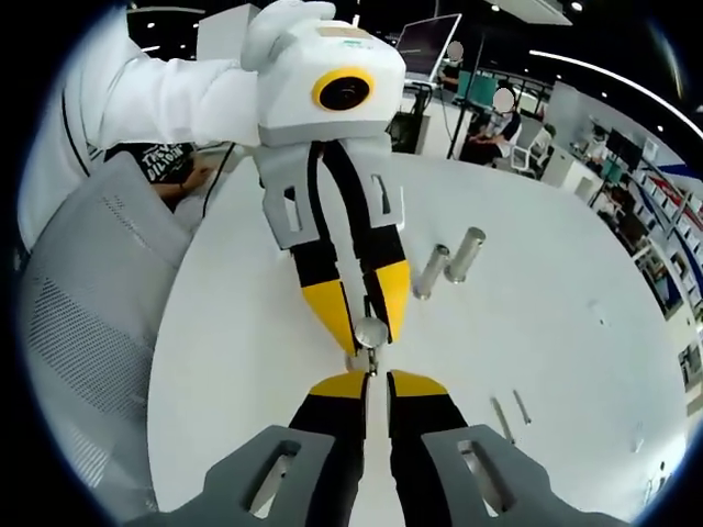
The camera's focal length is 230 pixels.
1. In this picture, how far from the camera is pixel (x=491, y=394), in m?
0.163 m
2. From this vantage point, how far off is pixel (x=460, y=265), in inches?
9.0 in
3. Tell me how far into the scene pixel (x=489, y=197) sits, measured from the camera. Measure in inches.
16.0 in
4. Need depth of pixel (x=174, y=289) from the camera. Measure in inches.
7.8 in
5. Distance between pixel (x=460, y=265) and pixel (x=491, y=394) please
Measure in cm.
13.4 cm
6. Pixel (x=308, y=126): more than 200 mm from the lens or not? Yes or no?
no
